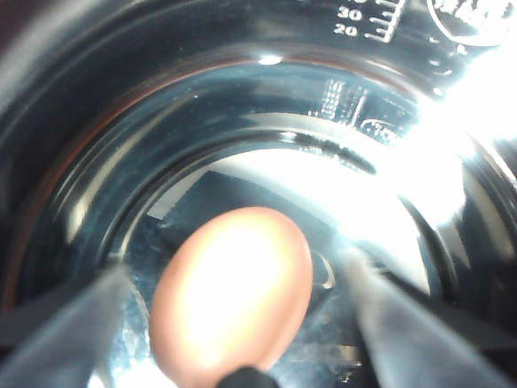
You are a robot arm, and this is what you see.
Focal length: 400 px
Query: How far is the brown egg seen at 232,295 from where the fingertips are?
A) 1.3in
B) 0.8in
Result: A
